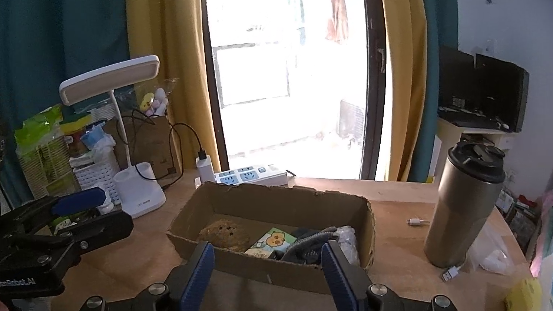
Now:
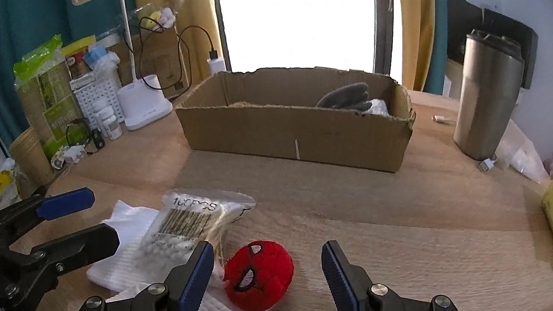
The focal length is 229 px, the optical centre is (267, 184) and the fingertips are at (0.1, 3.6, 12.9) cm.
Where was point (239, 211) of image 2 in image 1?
out of view
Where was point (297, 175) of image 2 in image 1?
[268, 300]
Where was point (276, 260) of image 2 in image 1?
out of view
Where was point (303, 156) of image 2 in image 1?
[274, 282]
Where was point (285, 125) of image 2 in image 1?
[257, 265]
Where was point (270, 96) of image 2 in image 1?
[251, 210]
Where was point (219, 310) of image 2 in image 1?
out of view
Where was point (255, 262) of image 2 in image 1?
out of view
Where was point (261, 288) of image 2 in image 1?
out of view
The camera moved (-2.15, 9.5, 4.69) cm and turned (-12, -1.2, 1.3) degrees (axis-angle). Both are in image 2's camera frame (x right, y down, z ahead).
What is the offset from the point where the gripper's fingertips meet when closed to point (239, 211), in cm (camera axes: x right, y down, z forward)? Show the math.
Same point in image 1: out of view, so can't triangulate
Depth by eye ≈ 18.3 cm
Right of the camera = (x - centre x) * depth / focal length = (239 - 267) * 18.3 / 229 = -2.2 cm
Down from the camera = (y - centre y) * depth / focal length = (211 - 184) * 18.3 / 229 = 2.2 cm
Offset = (right, down, depth) - fingertips = (-2.2, 2.2, 18.3) - (0.1, 3.6, 12.9) = (-2.3, -1.4, 5.4) cm
Between the fingers? no
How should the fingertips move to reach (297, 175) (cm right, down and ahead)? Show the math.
Same point in image 1: (268, 300)
Lens distortion: too large to triangulate
Depth by eye ≈ 23.3 cm
Right of the camera = (x - centre x) * depth / focal length = (297 - 267) * 23.3 / 229 = 3.1 cm
Down from the camera = (y - centre y) * depth / focal length = (175 - 184) * 23.3 / 229 = -0.9 cm
Offset = (right, down, depth) - fingertips = (3.1, -0.9, 23.3) - (0.1, 3.6, 12.9) = (3.0, -4.5, 10.4) cm
Between the fingers? no
